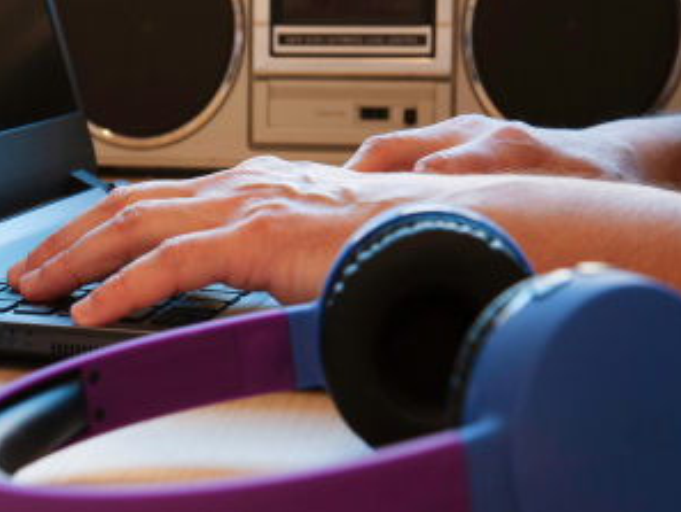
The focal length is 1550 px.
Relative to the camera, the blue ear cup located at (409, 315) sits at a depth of 45.2 centimeters.
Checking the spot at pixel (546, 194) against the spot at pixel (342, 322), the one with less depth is the spot at pixel (342, 322).
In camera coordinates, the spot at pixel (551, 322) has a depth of 37.3 centimeters.
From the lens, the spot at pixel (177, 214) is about 65.6 centimeters away.
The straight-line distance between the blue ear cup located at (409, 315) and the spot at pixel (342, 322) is 2.0 centimeters.
